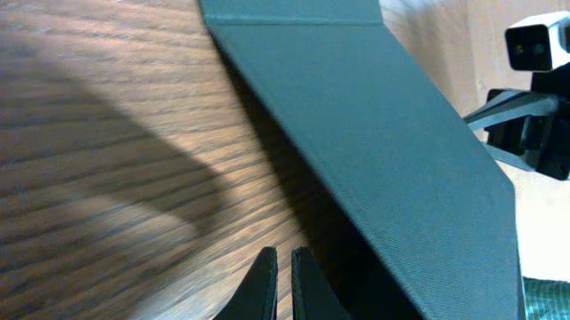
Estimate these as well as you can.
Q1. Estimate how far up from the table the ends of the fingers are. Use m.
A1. To bring its tips level with the table, the hand must descend 0.031 m.

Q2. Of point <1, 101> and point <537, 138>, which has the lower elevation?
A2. Of point <1, 101> and point <537, 138>, point <1, 101> is lower.

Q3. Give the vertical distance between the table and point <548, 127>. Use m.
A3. Point <548, 127> is 0.109 m above the table.

